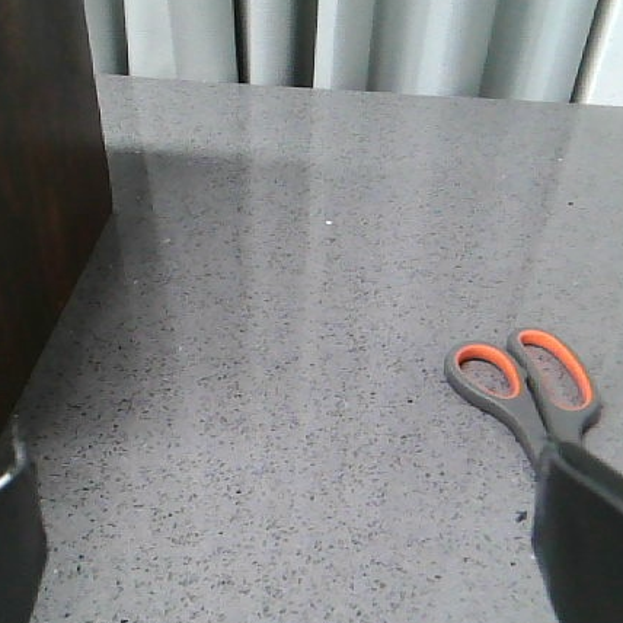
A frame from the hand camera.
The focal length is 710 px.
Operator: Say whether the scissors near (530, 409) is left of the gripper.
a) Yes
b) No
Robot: b) No
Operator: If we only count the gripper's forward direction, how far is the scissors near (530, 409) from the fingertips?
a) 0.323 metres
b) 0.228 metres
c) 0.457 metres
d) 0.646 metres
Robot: b) 0.228 metres
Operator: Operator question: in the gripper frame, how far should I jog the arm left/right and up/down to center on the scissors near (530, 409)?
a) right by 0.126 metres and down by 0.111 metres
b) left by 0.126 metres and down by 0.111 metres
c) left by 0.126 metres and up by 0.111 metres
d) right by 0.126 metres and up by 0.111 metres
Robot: a) right by 0.126 metres and down by 0.111 metres
